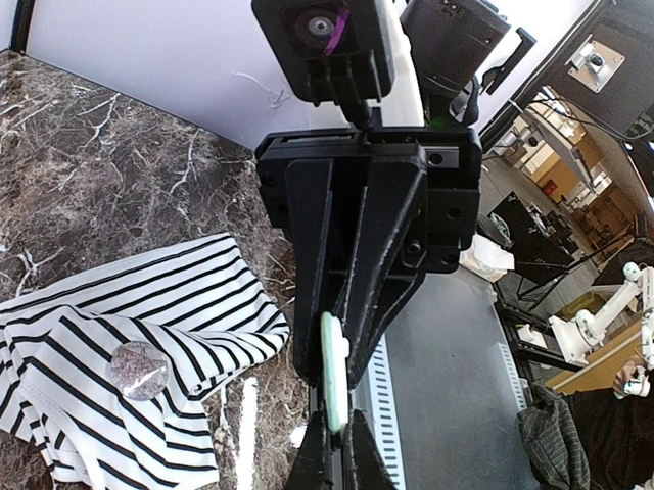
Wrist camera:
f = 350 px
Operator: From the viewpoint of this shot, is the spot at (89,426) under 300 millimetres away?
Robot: yep
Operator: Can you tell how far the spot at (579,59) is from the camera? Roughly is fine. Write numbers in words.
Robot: five hundred thirty-six millimetres
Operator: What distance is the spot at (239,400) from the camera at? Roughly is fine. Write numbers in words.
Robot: three hundred twenty-four millimetres
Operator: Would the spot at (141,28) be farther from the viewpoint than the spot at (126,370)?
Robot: yep
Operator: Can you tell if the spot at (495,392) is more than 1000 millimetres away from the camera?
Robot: nope
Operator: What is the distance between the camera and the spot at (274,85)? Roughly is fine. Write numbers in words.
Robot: six hundred seven millimetres
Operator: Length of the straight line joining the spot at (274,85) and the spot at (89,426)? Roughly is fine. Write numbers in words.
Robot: six hundred three millimetres
